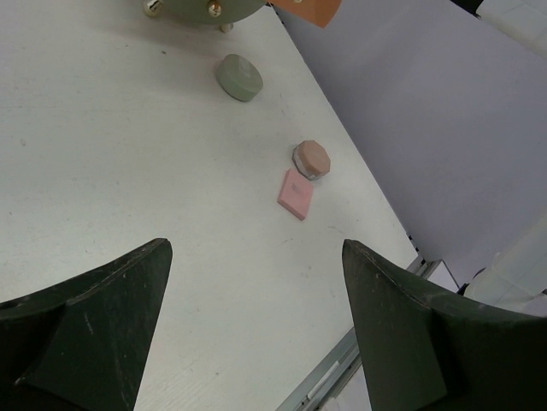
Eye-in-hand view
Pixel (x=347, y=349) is 0.0 centimeters above the tabletop.
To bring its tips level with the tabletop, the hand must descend 21.4 centimeters.
